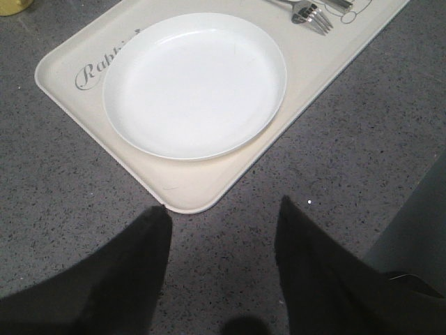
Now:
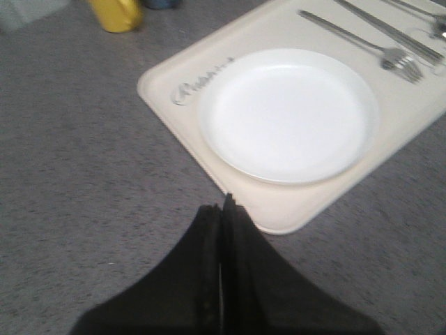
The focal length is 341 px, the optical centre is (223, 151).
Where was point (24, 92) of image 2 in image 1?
out of view
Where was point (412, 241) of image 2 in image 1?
[326, 194]
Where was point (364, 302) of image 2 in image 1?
hidden
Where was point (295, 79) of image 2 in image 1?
[203, 46]
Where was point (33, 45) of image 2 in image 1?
out of view
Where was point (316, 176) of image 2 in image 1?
[229, 145]
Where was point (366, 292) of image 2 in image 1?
hidden
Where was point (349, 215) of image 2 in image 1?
[265, 179]
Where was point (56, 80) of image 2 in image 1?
out of view
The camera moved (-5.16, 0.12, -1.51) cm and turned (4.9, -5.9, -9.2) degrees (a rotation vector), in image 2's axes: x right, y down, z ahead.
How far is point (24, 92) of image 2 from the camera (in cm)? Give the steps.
Match in image 1: out of view, so can't triangulate
Estimated depth ≈ 46.0 cm
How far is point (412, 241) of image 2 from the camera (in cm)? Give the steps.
Match in image 1: (326, 194)
Lens distortion: small
Without the rotation = (326, 194) rotated by (-4.9, 5.9, 9.2) degrees = (356, 246)
Disparity in x = 356 - 412 = -56 px
Pixels from centre = 356 - 223 = 133 px
Depth = (focal length * move right - pixels from centre * move ahead) / disparity = (341 * (-5.16) - 133 * (-1.51)) / (-56) = (-1759.56 - (-200.83)) / (-56) = -1558.73 / (-56) = 27.8 cm
